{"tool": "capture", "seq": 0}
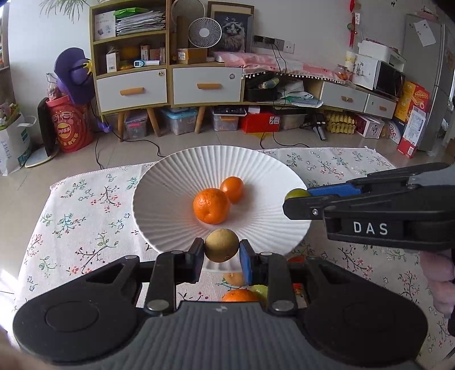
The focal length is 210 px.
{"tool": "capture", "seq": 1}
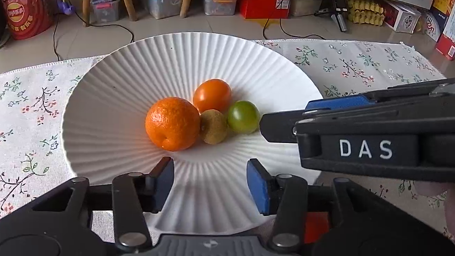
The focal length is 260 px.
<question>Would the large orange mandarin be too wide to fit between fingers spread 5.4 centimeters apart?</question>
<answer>no</answer>
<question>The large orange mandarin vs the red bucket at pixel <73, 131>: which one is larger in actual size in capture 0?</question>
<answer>the red bucket</answer>
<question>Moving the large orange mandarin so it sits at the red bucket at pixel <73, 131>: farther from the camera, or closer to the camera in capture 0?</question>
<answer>farther</answer>
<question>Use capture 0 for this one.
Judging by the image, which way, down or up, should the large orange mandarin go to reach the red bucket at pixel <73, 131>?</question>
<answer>up</answer>
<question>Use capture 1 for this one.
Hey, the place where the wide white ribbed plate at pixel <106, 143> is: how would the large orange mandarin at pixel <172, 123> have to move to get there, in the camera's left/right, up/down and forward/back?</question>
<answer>left: 5.0 centimeters, down: 1.5 centimeters, back: 0.1 centimeters</answer>
